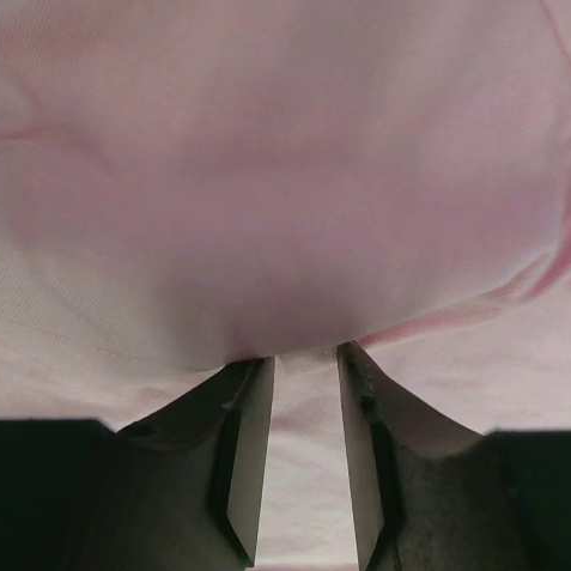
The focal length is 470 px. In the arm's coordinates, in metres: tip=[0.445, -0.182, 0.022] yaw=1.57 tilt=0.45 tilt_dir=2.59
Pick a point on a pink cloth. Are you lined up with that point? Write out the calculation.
Pink cloth: at (178, 188)
Going straight down, the gripper lands at: (305, 352)
Error right in the picture ≈ -0.033 m
Error up in the picture ≈ 0.055 m
Picture right, in the arm's axes = (cos(yaw), sin(yaw)) = (cos(1.57), sin(1.57)) = (0.001, 1.000)
Picture up, in the arm's axes = (-sin(yaw), cos(yaw)) = (-1.000, 0.001)
Move = error right · picture right + error up · picture up = -0.033 · (0.001, 1.000) + 0.055 · (-1.000, 0.001) = (-0.055, -0.033) m
Target = tip + move = (0.445, -0.182) + (-0.055, -0.033) = (0.390, -0.215) m
Distance to move = √((-0.055)² + (-0.033)²) = 0.064 m
Lined up (within 0.02 m)? 0.064 ≥ 0.02, so no
